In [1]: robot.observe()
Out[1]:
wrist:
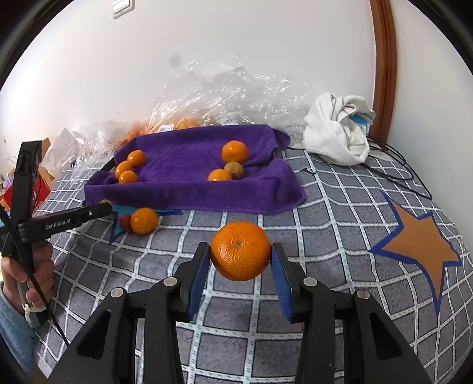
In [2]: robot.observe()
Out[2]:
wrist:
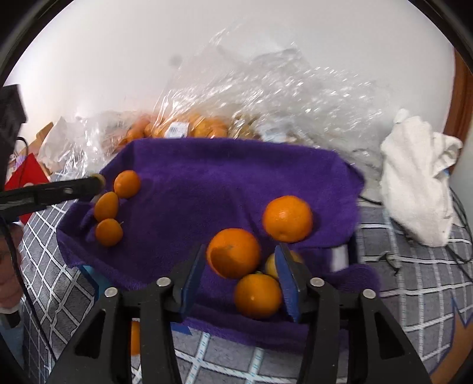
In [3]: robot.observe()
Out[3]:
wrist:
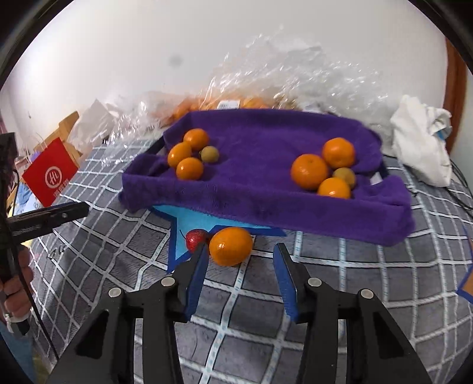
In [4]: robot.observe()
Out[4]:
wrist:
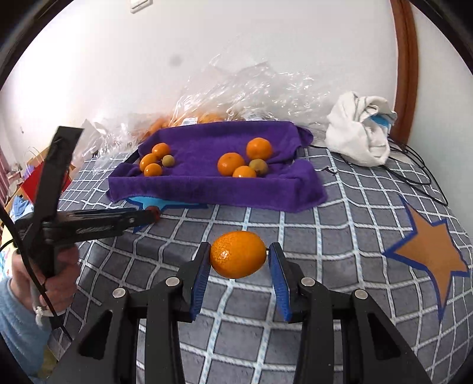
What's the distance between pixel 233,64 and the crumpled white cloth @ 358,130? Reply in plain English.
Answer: The estimated distance from the crumpled white cloth @ 358,130 to pixel 233,64 is 0.381 m.
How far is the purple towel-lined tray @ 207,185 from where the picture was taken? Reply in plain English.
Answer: From the look of it, the purple towel-lined tray @ 207,185 is 0.233 m from the camera.
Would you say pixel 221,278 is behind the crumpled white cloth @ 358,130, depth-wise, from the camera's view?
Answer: no
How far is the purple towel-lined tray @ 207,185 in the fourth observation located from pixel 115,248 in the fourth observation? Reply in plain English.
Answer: Taking depth into account, the purple towel-lined tray @ 207,185 in the fourth observation and pixel 115,248 in the fourth observation are 0.155 m apart.
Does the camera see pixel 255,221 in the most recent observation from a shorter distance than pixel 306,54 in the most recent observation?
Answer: yes
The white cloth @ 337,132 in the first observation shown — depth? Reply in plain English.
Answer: The white cloth @ 337,132 in the first observation shown is at a depth of 0.256 m.
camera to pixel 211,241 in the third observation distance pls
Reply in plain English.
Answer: From where the picture was taken, pixel 211,241 in the third observation is about 0.144 m away.
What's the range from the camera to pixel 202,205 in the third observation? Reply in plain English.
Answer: From where the picture was taken, pixel 202,205 in the third observation is about 0.180 m away.
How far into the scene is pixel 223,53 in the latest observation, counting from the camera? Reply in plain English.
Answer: The distance between the lens and pixel 223,53 in the latest observation is 0.386 m.
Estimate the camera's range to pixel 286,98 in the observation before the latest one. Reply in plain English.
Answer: Along the camera's viewing axis, pixel 286,98 in the observation before the latest one is 0.323 m out.
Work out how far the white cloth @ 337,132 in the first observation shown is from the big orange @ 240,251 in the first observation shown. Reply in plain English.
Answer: A string stretched from the white cloth @ 337,132 in the first observation shown to the big orange @ 240,251 in the first observation shown would measure 0.263 m.
